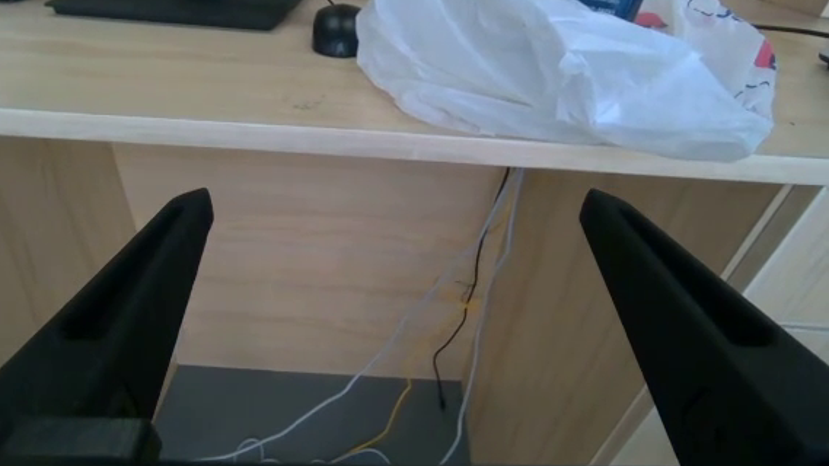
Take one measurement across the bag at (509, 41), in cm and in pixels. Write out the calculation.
Physical span ≈ 28.9 cm
Edges: (358, 27), (776, 66)
Apparent span = √((776 - 358)² + (66 - 27)²) = 420 px
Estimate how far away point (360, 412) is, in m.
1.060
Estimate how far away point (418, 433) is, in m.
1.037
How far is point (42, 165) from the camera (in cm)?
65.1
